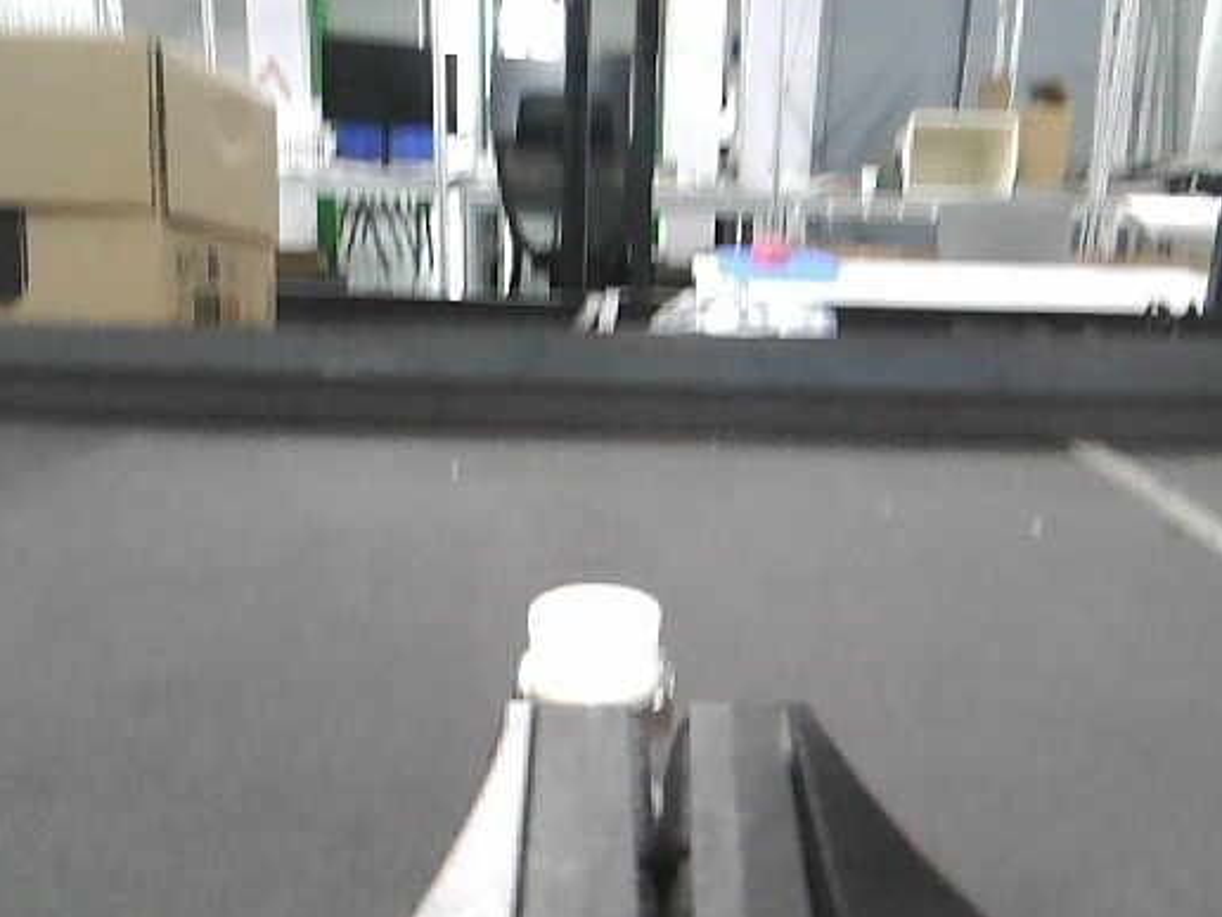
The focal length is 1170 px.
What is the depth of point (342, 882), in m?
0.39
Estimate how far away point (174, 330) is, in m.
0.93
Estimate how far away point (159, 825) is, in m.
0.42
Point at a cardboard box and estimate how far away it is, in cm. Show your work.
Position in the image: (8, 266)
Opposite edges: (85, 322), (89, 213)
Span in pixels = √((89 − 85)² + (322 − 213)²) = 109 px
True span ≈ 8.6 cm
Distance from the camera = focal length × true span ÷ span in pixels = 1170 × 8.6 ÷ 109 = 92.3 cm
